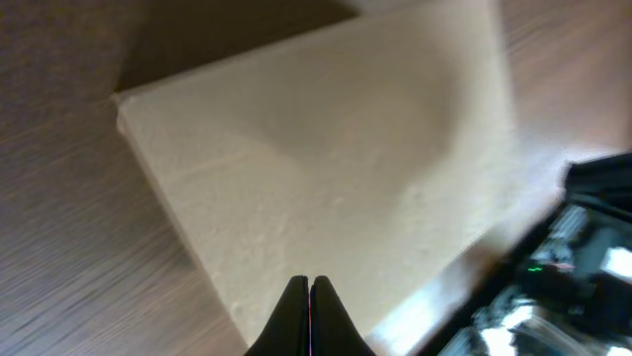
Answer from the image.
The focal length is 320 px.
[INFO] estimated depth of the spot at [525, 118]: 42.7 centimetres
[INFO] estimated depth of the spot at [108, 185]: 18.6 centimetres
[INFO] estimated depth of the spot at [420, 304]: 39.6 centimetres
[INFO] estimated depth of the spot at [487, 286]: 48.1 centimetres
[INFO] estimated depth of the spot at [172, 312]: 22.6 centimetres
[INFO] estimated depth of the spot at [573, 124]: 51.3 centimetres
